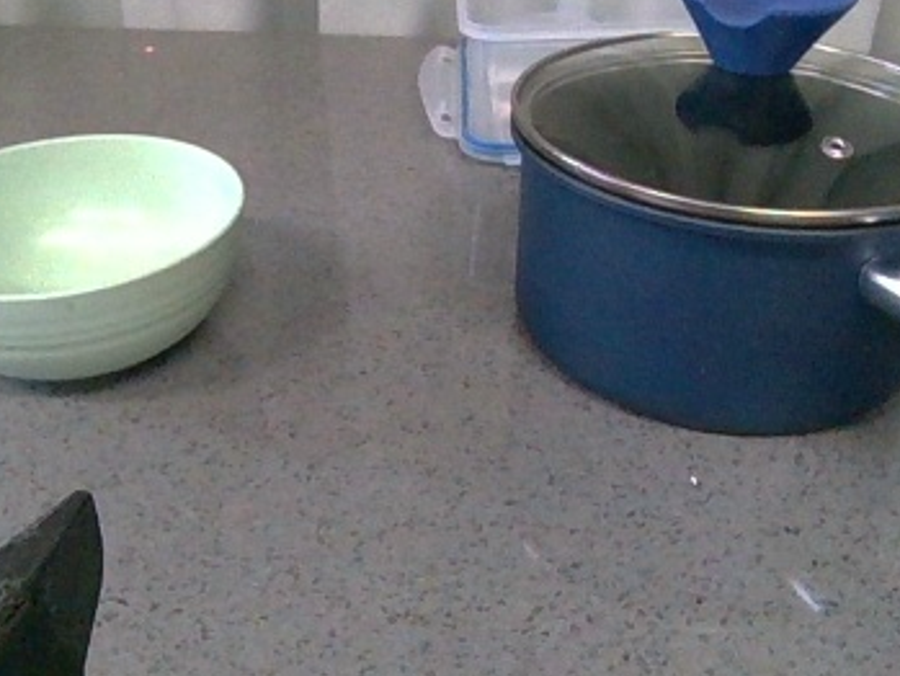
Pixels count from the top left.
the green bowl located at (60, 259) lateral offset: left: 161 mm
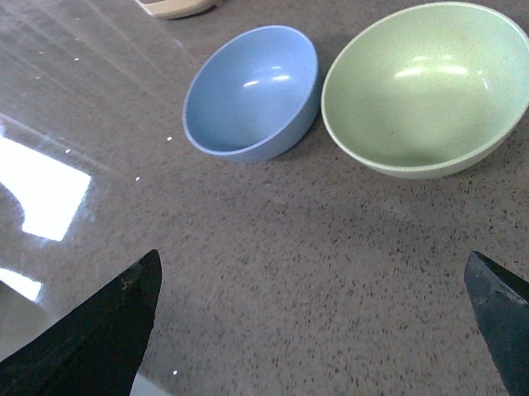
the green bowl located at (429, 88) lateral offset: right: 111 mm
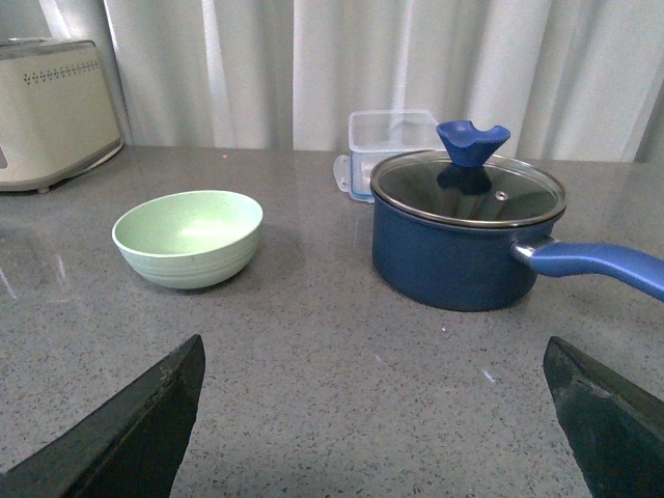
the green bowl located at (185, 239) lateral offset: left: 164 mm
